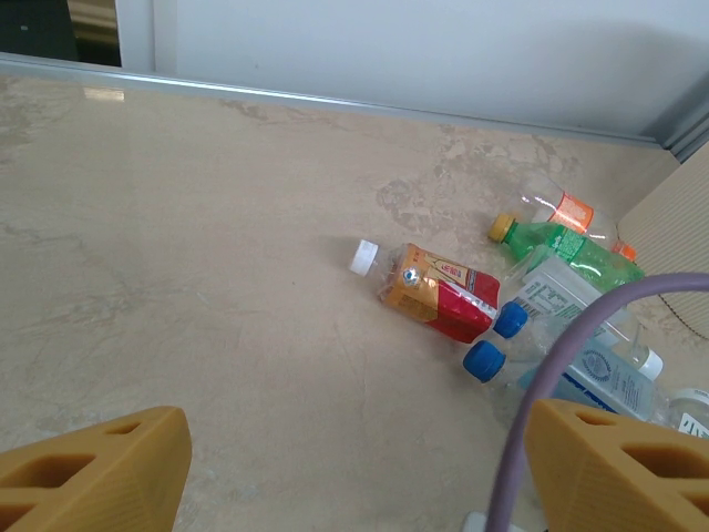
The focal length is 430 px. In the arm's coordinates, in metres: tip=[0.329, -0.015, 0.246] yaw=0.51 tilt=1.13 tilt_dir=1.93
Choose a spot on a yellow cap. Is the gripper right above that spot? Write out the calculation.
Yellow cap: pixel (503, 222)
Going straight down, the gripper lands at: (240, 528)
Error right in the image ≈ 0.238 m
Error up in the image ≈ 0.294 m
Image right, in the arm's axes = (cos(yaw), sin(yaw)) = (cos(0.51), sin(0.51)) = (0.873, 0.488)
Image up, in the arm's axes = (-sin(yaw), cos(yaw)) = (-0.488, 0.873)
Move = error right · image right + error up · image up = 0.238 · (0.873, 0.488) + 0.294 · (-0.488, 0.873) = (0.064, 0.373) m
Goal = tip + move = (0.329, -0.015) + (0.064, 0.373) = (0.393, 0.358) m
Distance to move = √(0.064² + 0.373²) = 0.378 m
Lined up (within 0.02 m)? 0.378 ≥ 0.02, so no
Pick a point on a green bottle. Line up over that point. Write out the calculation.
Green bottle: pixel (604, 268)
Going straight down, the gripper lands at: (240, 528)
Error right in the image ≈ 0.328 m
Error up in the image ≈ 0.235 m
Image right, in the arm's axes = (cos(yaw), sin(yaw)) = (cos(0.51), sin(0.51)) = (0.873, 0.488)
Image up, in the arm's axes = (-sin(yaw), cos(yaw)) = (-0.488, 0.873)
Move = error right · image right + error up · image up = 0.328 · (0.873, 0.488) + 0.235 · (-0.488, 0.873) = (0.172, 0.365) m
Goal = tip + move = (0.329, -0.015) + (0.172, 0.365) = (0.501, 0.350) m
Distance to move = √(0.172² + 0.365²) = 0.403 m
Lined up before the move (within 0.02 m)? 0.403 ≥ 0.02, so no
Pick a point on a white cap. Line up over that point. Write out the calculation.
White cap: pixel (362, 259)
Going straight down, the gripper lands at: (240, 528)
Error right in the image ≈ 0.069 m
Error up in the image ≈ 0.197 m
Image right, in the arm's axes = (cos(yaw), sin(yaw)) = (cos(0.51), sin(0.51)) = (0.873, 0.488)
Image up, in the arm's axes = (-sin(yaw), cos(yaw)) = (-0.488, 0.873)
Move = error right · image right + error up · image up = 0.069 · (0.873, 0.488) + 0.197 · (-0.488, 0.873) = (-0.036, 0.206) m
Goal = tip + move = (0.329, -0.015) + (-0.036, 0.206) = (0.293, 0.191) m
Distance to move = √((-0.036)² + 0.206²) = 0.209 m
Lined up before the move (within 0.02 m)? 0.209 ≥ 0.02, so no
